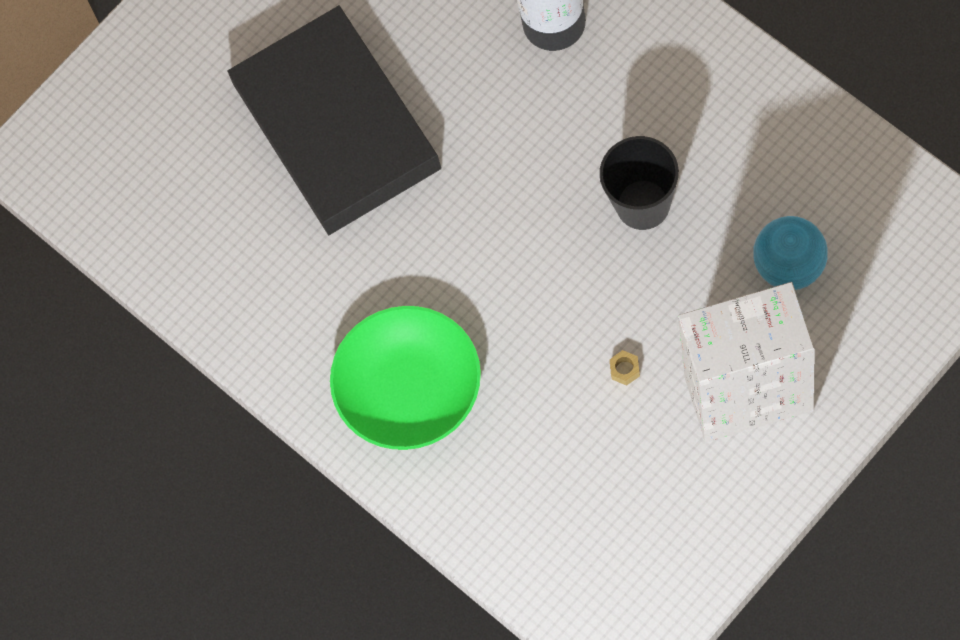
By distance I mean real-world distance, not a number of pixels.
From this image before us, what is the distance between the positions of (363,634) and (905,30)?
100.4 centimetres

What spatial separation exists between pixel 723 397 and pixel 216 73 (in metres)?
0.61

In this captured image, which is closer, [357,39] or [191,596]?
[357,39]

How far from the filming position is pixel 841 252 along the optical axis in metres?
2.74

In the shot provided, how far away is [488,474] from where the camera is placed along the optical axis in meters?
2.70

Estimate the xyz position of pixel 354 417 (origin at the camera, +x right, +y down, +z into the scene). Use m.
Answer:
(-0.113, 0.088, 2.715)

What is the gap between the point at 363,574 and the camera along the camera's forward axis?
3.57 metres

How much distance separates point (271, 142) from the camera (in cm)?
280.7

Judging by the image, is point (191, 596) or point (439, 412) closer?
point (439, 412)

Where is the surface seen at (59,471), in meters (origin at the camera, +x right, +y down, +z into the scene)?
(-0.509, 0.183, 3.652)

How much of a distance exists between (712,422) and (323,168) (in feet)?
1.44

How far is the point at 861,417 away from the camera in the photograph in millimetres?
2687

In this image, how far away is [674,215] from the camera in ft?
9.09

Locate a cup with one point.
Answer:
(640, 180)

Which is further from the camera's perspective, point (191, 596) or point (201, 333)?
point (191, 596)

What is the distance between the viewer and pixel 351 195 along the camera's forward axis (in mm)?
2770

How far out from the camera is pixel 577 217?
2778 mm

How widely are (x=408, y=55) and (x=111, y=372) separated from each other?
973 millimetres
